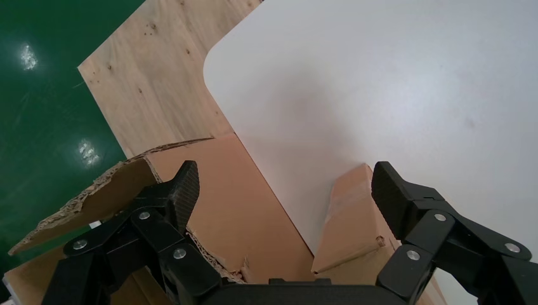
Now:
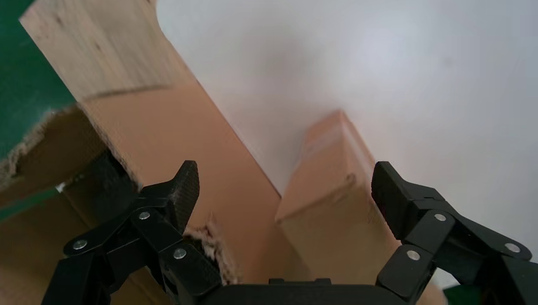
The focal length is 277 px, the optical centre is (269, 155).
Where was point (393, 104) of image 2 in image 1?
[416, 161]
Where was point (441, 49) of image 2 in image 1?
[461, 114]
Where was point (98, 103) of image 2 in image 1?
[158, 155]
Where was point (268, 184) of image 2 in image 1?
[294, 230]
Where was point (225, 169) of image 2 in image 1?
[257, 215]
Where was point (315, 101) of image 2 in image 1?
[342, 155]
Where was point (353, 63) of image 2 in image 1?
[378, 122]
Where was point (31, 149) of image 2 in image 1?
[97, 190]
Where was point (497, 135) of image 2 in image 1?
[523, 195]
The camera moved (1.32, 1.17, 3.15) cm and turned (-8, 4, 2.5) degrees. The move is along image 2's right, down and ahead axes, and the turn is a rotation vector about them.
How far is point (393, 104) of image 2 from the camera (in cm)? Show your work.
In image 1: (416, 161)
Lens distortion: small
With the camera's turn undone = (416, 161) rotated by (8, -4, -2.5) degrees = (392, 117)
Shift in y = 117 − 104 = 13 px
Pixels from centre = 117 − 155 = -38 px
Depth = (focal length × move down − pixels from centre × move ahead) / shift = (277 × 1.17 − (-38) × 3.15) / 13 = (324.09 − (-119.7)) / 13 = 443.79 / 13 = 34.1 cm
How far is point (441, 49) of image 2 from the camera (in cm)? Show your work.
In image 1: (461, 114)
Lens distortion: small
With the camera's turn undone = (461, 114) rotated by (8, -4, -2.5) degrees = (436, 68)
Shift in y = 68 − 49 = 19 px
Pixels from centre = 68 − 155 = -87 px
Depth = (focal length × move down − pixels from centre × move ahead) / shift = (277 × 1.17 − (-87) × 3.15) / 19 = (324.09 − (-274.05)) / 19 = 598.14 / 19 = 31.5 cm
